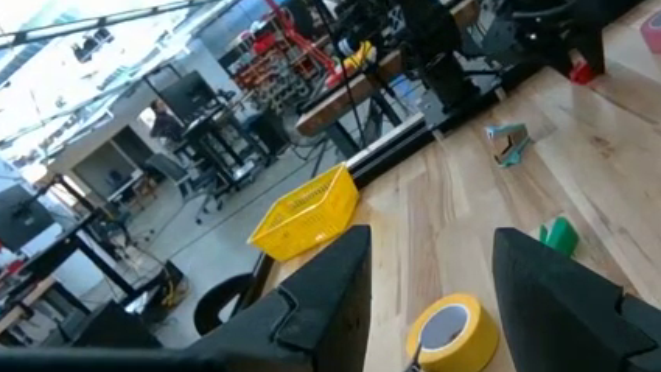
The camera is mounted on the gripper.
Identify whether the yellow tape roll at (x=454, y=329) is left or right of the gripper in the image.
right
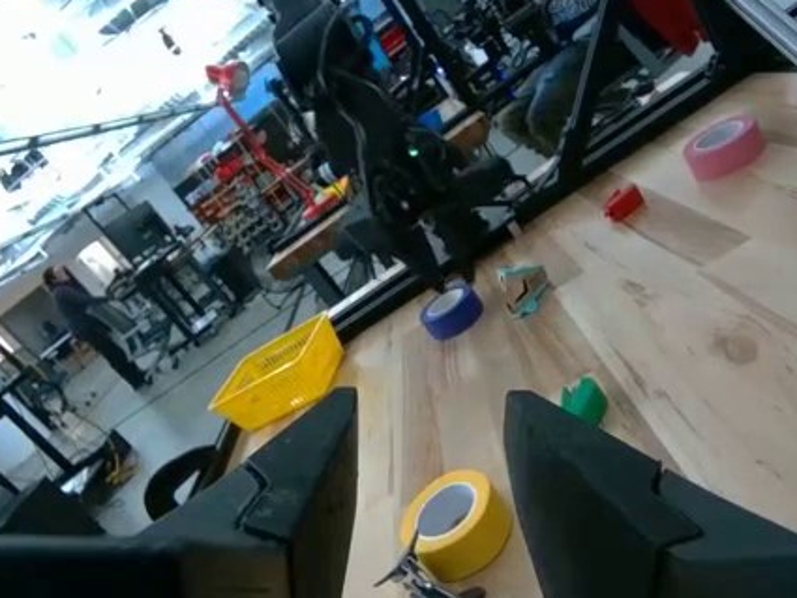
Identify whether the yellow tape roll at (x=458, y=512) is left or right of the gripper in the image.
right
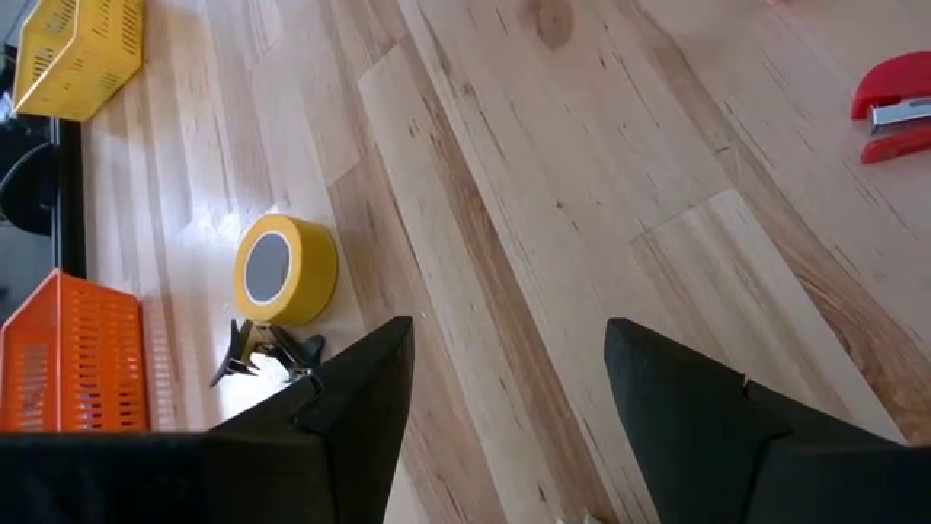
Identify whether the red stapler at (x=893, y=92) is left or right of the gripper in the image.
right
